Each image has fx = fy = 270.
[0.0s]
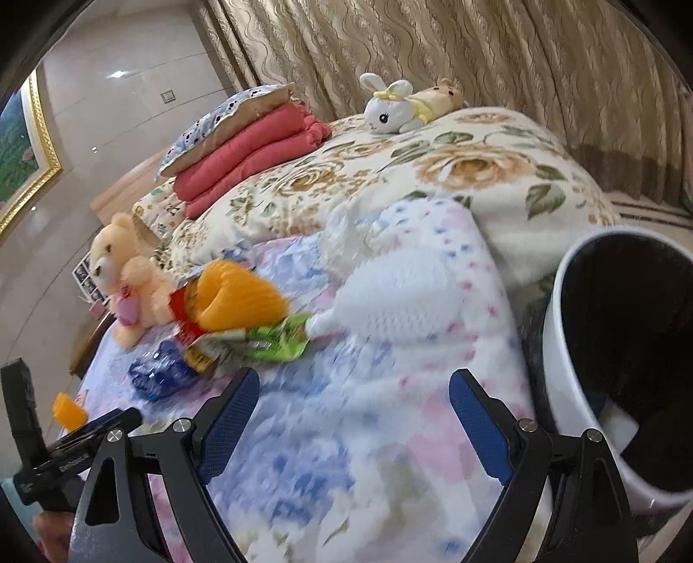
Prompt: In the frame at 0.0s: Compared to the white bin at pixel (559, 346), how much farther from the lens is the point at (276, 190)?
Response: ~17.3 inches

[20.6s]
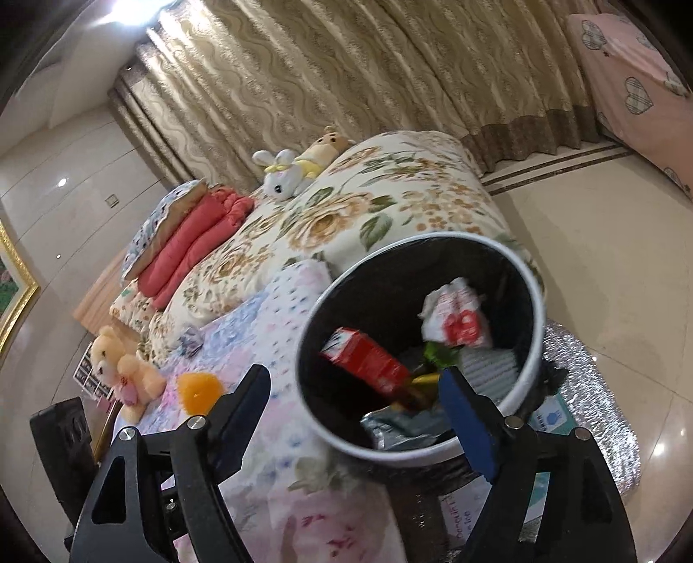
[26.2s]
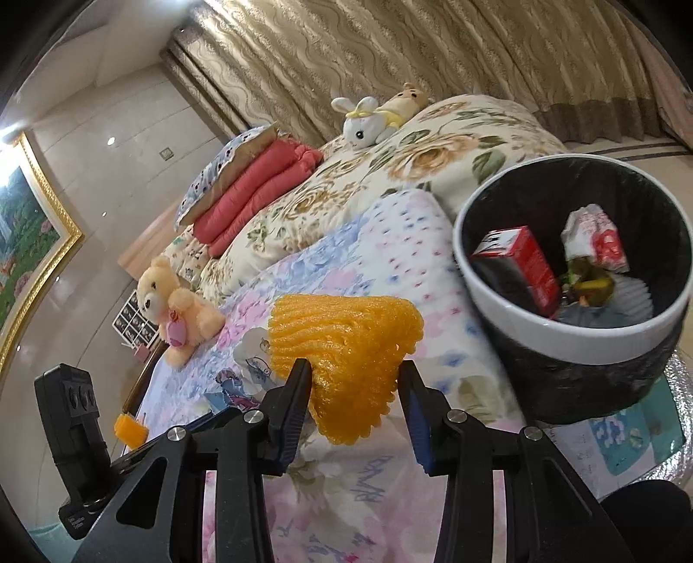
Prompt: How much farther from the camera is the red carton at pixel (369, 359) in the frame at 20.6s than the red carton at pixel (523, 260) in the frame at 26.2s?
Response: 2.5 inches

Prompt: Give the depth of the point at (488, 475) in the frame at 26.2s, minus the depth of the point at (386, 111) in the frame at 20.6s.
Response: -43.3 inches

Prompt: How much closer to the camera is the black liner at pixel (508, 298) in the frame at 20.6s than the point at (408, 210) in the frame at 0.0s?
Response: 5.0 inches

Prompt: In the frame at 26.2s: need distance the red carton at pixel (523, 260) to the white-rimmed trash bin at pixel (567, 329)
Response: ~3.3 inches

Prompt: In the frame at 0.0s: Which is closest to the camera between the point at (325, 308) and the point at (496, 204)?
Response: The point at (325, 308)

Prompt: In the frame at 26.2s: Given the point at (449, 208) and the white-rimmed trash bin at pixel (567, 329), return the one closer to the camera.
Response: The white-rimmed trash bin at pixel (567, 329)

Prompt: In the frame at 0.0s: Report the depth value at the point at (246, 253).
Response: ~13.8 inches

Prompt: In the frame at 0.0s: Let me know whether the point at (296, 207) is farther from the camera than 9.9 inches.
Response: Yes

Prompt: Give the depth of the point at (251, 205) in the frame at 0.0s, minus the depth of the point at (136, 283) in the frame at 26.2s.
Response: -19.1 inches

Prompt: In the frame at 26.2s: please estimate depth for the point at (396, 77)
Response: ~41.5 inches

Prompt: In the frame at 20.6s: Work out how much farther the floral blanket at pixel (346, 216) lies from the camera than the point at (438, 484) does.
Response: ~12.6 inches

